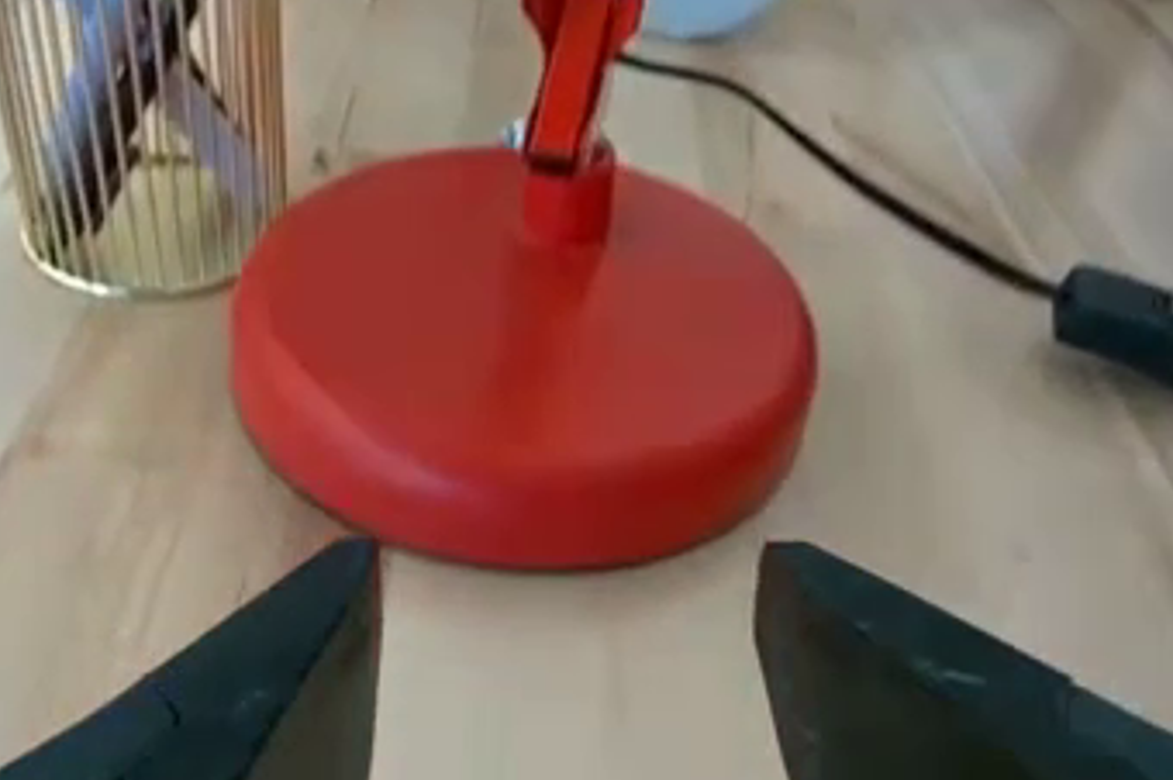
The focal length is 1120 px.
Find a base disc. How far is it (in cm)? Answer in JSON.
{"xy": [519, 398], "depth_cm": 24.9}
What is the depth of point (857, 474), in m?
0.278
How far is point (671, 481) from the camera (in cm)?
24.1
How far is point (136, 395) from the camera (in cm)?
28.0
